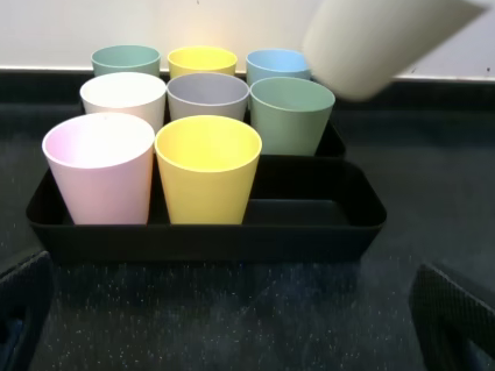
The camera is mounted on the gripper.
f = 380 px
<question>Suppose each object is pasted where the other one was. Is the yellow cup at x=209, y=144 now to the left or right of the pink cup at x=97, y=148?</question>
<answer>left</answer>
<question>Which is nearer the right edge of the frame, the yellow cup at x=209, y=144 or the pink cup at x=97, y=148?</question>
<answer>the yellow cup</answer>
